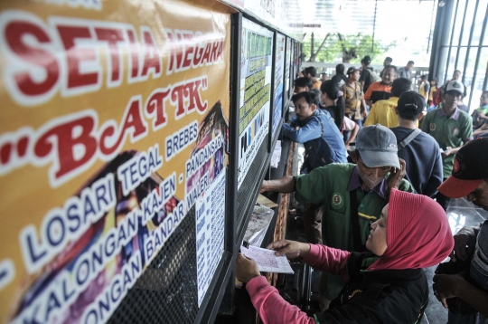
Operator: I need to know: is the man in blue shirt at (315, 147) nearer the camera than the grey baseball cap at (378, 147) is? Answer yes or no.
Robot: No.
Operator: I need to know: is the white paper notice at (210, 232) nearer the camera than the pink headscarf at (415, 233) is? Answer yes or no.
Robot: Yes.
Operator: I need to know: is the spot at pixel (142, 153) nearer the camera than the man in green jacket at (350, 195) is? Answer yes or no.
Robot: Yes.
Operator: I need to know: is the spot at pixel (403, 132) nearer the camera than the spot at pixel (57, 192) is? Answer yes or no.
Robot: No.
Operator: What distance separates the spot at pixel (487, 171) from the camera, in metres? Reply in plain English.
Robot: Estimated at 2.02 meters.
